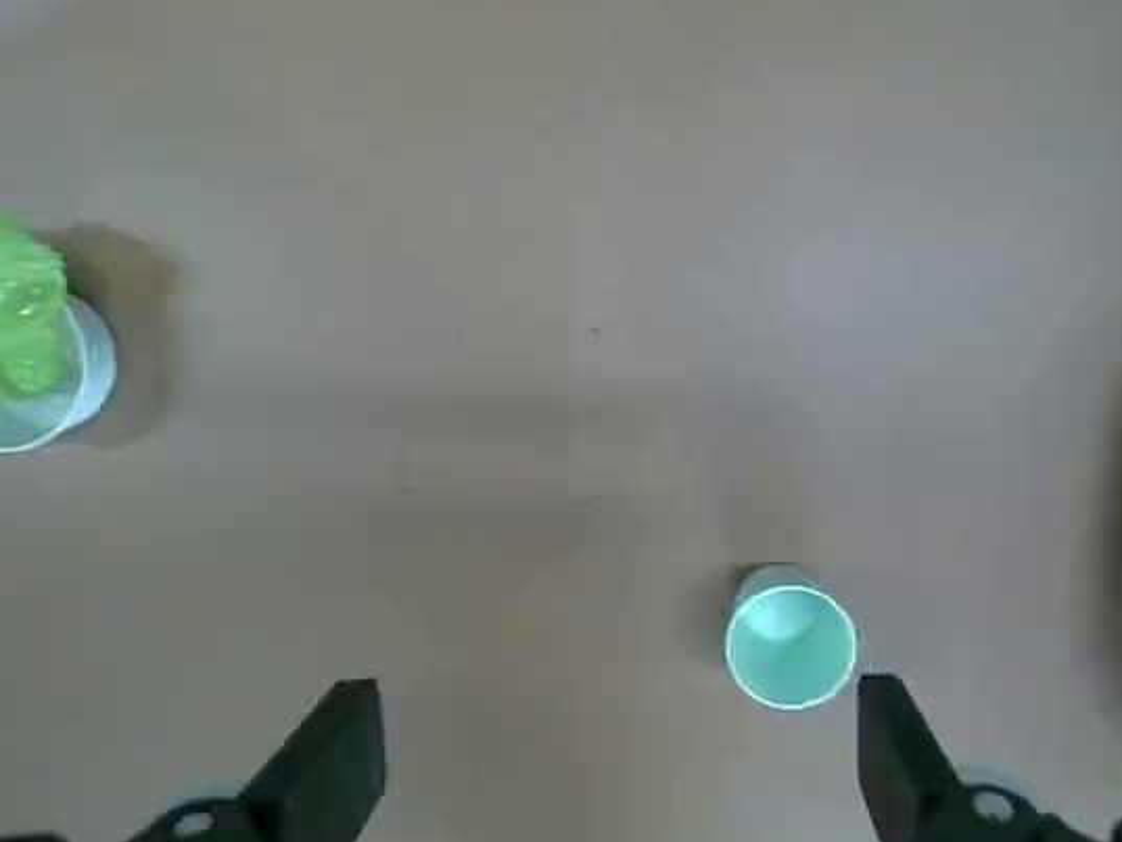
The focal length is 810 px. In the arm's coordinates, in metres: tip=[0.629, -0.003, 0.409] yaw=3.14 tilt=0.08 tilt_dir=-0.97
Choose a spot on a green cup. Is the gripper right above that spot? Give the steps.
Green cup: at (790, 640)
Going straight down, the gripper lands at: (687, 446)
Error right in the picture ~ 0.066 m
Error up in the picture ~ -0.121 m
Picture right, in the arm's axes = (cos(yaw), sin(yaw)) = (cos(3.14), sin(3.14)) = (-1.000, 0.002)
Picture up, in the arm's axes = (-sin(yaw), cos(yaw)) = (-0.002, -1.000)
Move = error right * picture right + error up * picture up = 0.066 * (-1.000, 0.002) + (-0.121) * (-0.002, -1.000) = (-0.066, 0.121) m
New position = tip + move = (0.629, -0.003) + (-0.066, 0.121) = (0.563, 0.118) m
Distance to move = sqrt((-0.066)**2 + 0.121**2) = 0.138 m
Lined up (within 0.02 m)? 0.138 >= 0.02, so no
